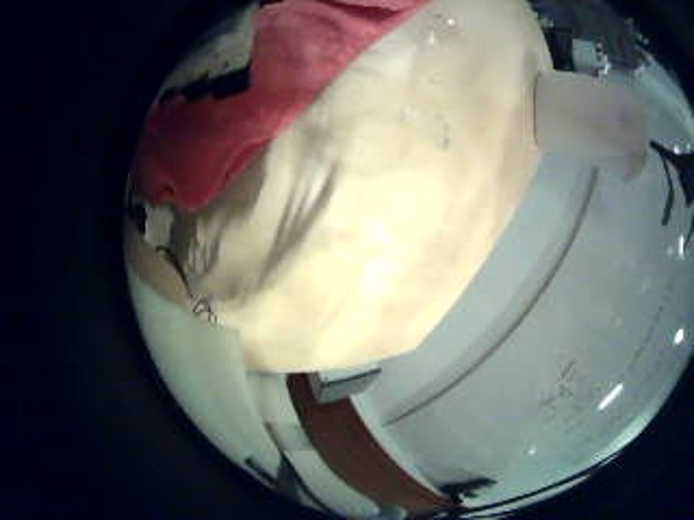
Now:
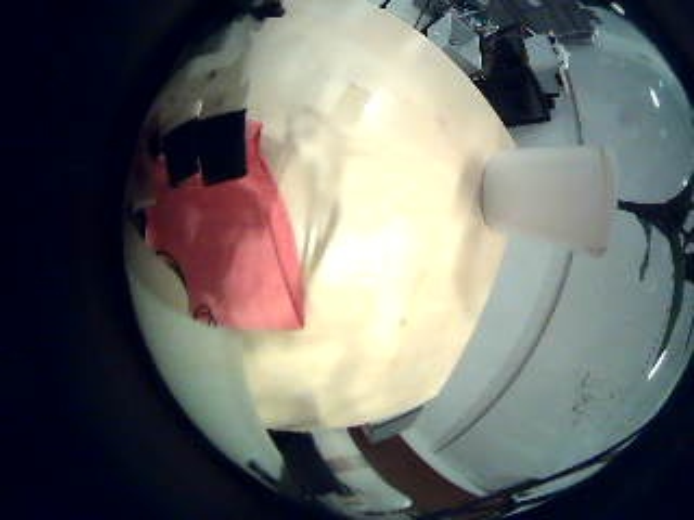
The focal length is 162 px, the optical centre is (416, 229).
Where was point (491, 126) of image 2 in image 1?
[546, 55]
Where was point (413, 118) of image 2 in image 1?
out of view
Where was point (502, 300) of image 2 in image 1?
[494, 262]
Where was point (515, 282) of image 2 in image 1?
[512, 247]
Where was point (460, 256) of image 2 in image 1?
[514, 124]
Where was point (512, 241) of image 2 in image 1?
[518, 205]
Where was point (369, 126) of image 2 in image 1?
out of view
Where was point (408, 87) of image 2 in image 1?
out of view
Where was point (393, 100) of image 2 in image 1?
out of view
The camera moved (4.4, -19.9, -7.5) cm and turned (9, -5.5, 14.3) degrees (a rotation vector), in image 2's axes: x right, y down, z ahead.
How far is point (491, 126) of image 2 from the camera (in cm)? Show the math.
In image 1: (546, 55)
Lens distortion: too large to triangulate
Estimated depth ≈ 26.6 cm
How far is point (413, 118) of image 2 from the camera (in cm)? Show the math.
In image 1: out of view, so can't triangulate
Estimated depth ≈ 17.1 cm
